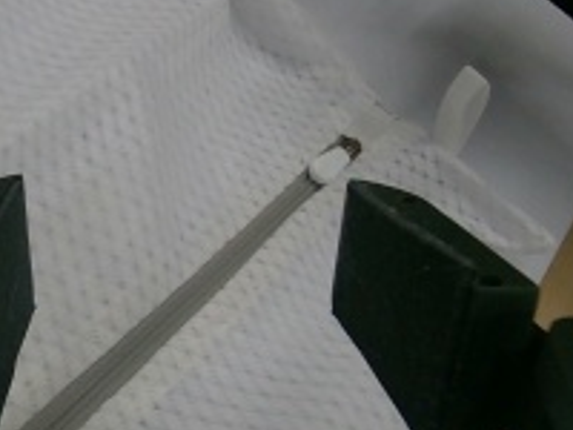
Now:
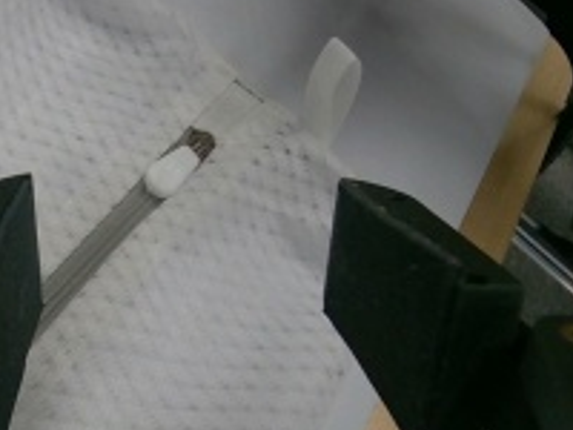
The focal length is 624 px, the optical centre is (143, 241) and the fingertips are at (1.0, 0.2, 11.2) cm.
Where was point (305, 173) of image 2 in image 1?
[436, 174]
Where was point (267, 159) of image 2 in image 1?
[406, 160]
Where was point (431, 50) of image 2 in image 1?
[535, 95]
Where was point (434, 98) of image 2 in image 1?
[540, 133]
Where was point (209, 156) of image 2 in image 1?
[358, 156]
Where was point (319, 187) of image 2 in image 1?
[447, 187]
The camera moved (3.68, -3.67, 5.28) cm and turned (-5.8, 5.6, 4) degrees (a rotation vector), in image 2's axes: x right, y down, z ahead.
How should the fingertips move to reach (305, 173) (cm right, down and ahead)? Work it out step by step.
Match in image 1: (436, 174)
Lens distortion: small
Corrected for the turn = (436, 174) rotated by (5.8, -5.6, -4) degrees = (362, 95)
Disparity in y = 95 - 173 = -78 px
Pixels from centre = 95 - 241 = -146 px
Depth = (focal length · move down - pixels from centre · move ahead) / disparity = (624 · (-3.67) - (-146) · 5.28) / (-78) = (-2290.08 - (-770.88)) / (-78) = -1519.2 / (-78) = 19.5 cm
Right of the camera = (x - centre x) · depth / focal length = (305 - 143) · 19.5 / 624 = 5.1 cm
Down from the camera = (y - centre y) · depth / focal length = (173 - 241) · 19.5 / 624 = -2.1 cm
From the fingertips = (right, down, depth) - fingertips = (5.1, -2.1, 19.5) - (1.0, 0.2, 11.2) = (4.1, -2.3, 8.3) cm
If I closed now, would that point be between the fingertips? no
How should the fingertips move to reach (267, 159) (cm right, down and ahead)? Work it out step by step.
Match in image 1: (406, 160)
Lens distortion: small
Corrected for the turn = (406, 160) rotated by (5.8, -5.6, -4) degrees = (333, 83)
Disparity in y = 83 - 159 = -76 px
Pixels from centre = 83 - 241 = -158 px
Depth = (focal length · move down - pixels from centre · move ahead) / disparity = (624 · (-3.67) - (-158) · 5.28) / (-76) = (-2290.08 - (-834.24)) / (-76) = -1455.84 / (-76) = 19.2 cm
Right of the camera = (x - centre x) · depth / focal length = (267 - 143) · 19.2 / 624 = 3.8 cm
Down from the camera = (y - centre y) · depth / focal length = (159 - 241) · 19.2 / 624 = -2.5 cm
From the fingertips = (right, down, depth) - fingertips = (3.8, -2.5, 19.2) - (1.0, 0.2, 11.2) = (2.8, -2.7, 8.0) cm
If I closed now, would that point be between the fingertips? no
